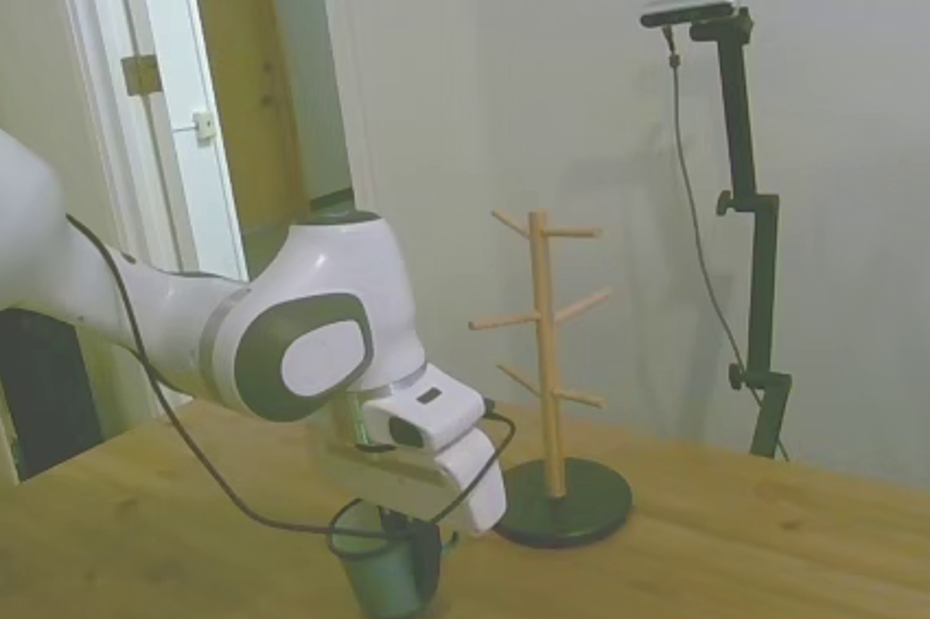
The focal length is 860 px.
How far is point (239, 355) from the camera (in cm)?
56.6
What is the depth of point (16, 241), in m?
0.453
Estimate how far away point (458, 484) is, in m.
0.632
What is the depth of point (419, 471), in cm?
67.2
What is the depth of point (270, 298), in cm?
58.7
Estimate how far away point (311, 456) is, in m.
0.766
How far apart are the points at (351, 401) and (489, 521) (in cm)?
13.7
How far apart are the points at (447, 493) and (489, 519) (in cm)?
3.7
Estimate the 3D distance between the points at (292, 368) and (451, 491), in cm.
16.8
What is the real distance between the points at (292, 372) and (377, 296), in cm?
9.4
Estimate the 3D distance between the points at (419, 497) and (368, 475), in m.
0.057
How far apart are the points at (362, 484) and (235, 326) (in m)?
0.224
